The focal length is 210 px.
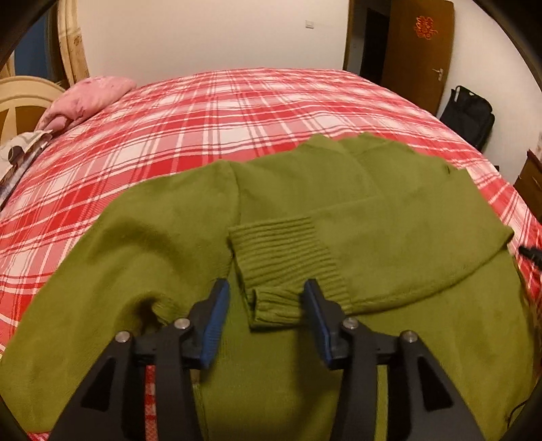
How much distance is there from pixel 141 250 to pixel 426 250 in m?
0.223

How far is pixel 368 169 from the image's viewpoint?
210 millimetres

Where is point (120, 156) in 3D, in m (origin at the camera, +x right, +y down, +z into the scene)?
(-0.218, -0.112, 0.241)

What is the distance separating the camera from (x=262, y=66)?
4.791 feet

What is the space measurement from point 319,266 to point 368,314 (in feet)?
0.152

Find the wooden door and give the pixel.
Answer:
(417,51)

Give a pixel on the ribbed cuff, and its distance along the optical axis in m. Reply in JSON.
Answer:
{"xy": [285, 251], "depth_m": 0.139}

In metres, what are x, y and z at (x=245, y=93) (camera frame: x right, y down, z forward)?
(-0.048, -0.346, 0.436)

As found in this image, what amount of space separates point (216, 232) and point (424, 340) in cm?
16.8

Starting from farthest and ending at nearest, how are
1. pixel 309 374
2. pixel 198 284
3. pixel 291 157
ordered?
pixel 291 157
pixel 198 284
pixel 309 374

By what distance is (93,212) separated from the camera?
0.173 metres

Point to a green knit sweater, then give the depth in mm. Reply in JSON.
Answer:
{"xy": [407, 221], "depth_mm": 158}

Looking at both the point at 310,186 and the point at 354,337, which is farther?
the point at 310,186

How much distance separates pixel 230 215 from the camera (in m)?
0.161

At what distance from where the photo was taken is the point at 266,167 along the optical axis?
0.689ft

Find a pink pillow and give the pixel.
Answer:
[88, 98]

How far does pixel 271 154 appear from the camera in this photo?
0.751 feet

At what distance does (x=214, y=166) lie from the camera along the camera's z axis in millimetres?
206

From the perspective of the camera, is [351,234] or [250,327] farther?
[351,234]

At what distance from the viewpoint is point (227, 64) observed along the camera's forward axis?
135.3 centimetres

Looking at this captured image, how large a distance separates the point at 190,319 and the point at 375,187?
0.657 ft
